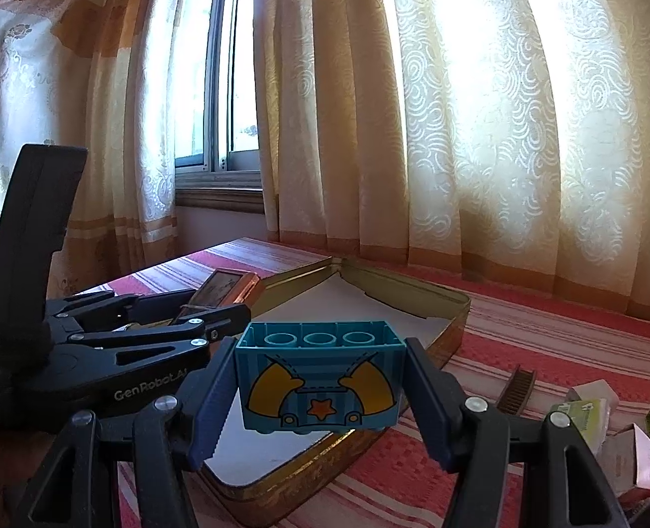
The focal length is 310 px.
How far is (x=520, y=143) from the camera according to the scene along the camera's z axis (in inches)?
13.43

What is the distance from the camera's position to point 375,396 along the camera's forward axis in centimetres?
10.3

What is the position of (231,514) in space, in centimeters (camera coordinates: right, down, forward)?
(-5.2, 14.3, 12.5)

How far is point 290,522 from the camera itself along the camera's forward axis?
4.97 inches

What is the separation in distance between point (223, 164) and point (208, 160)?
52mm

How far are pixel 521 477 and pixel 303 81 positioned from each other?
1.998 feet

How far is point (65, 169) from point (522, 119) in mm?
471

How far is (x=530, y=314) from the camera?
0.348 meters

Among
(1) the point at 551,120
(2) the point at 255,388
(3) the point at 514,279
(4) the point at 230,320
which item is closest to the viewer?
(2) the point at 255,388

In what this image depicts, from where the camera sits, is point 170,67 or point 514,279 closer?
point 514,279

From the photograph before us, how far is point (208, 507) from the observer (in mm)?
129

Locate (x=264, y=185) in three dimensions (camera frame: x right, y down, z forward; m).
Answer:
(-0.130, -0.169, 0.635)

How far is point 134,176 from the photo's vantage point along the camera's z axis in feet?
2.556

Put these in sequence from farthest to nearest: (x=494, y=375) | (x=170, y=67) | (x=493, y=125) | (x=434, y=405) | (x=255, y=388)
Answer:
(x=170, y=67)
(x=493, y=125)
(x=494, y=375)
(x=255, y=388)
(x=434, y=405)

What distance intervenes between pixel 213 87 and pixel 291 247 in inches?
24.69

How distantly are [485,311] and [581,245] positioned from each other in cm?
19.7

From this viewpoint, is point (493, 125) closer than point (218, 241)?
Yes

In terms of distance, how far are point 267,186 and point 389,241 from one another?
29.0 cm

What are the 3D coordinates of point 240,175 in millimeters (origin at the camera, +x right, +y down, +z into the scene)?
(-239, -252, 825)

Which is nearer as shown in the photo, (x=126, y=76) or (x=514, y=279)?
(x=514, y=279)

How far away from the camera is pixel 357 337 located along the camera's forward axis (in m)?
0.122

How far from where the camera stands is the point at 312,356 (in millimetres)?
101

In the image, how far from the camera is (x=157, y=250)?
86.7 centimetres
